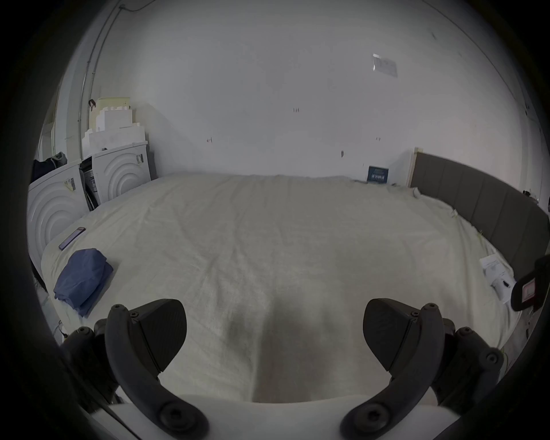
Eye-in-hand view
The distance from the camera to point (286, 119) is 96.0 centimetres.
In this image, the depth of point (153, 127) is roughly 103.5 centimetres.
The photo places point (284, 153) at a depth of 107.2 centimetres.
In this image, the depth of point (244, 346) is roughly 17.3 centimetres.
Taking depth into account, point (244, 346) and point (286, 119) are 116.9 centimetres apart.
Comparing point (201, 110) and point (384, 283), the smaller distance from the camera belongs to point (384, 283).
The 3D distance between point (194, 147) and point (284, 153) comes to 71.8 centimetres.
